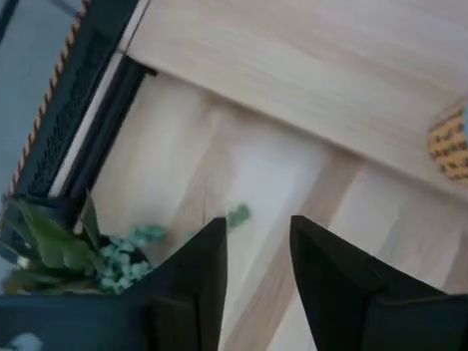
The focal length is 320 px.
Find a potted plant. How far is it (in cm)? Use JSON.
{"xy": [86, 262], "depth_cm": 24.0}
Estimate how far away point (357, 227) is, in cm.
27.1
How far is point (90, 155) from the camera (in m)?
0.324
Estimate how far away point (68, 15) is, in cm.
144.8
